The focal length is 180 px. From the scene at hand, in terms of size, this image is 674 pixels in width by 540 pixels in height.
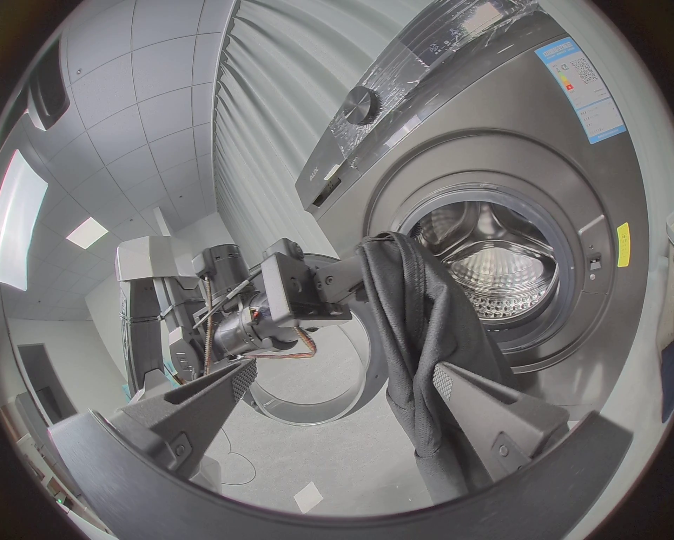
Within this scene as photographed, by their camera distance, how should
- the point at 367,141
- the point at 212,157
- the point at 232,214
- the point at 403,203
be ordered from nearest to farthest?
the point at 367,141 < the point at 403,203 < the point at 212,157 < the point at 232,214

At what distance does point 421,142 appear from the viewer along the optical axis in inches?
7.87

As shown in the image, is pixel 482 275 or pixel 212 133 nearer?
pixel 482 275

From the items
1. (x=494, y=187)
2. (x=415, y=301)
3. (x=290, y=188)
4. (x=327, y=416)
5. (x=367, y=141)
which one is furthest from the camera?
(x=290, y=188)

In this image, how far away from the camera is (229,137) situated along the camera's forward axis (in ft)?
5.31

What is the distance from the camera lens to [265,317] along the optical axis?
0.485ft

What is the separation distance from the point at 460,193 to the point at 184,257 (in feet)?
15.24

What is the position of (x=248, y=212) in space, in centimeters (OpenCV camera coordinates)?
(-121.1, -77.8, 225.2)

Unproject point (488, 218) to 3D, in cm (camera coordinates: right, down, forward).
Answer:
(41.1, -14.1, 40.0)

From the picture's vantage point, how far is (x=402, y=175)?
0.26 meters

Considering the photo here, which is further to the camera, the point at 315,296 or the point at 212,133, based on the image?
the point at 212,133

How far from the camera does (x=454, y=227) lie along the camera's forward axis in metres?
0.50

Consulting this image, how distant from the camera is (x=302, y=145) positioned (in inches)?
39.13

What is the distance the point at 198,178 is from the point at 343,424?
382.5 cm

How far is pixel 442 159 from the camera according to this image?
0.20 m

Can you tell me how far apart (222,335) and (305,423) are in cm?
30.6

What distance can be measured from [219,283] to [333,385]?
377 millimetres

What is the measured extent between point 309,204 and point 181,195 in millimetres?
3646

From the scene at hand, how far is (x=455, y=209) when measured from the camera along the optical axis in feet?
1.52

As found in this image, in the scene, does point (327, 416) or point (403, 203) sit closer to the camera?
point (403, 203)

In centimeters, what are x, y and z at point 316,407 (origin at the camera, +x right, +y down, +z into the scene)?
(-5.5, 35.0, 39.5)

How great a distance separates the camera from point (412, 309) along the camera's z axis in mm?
108

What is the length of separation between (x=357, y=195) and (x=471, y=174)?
199mm
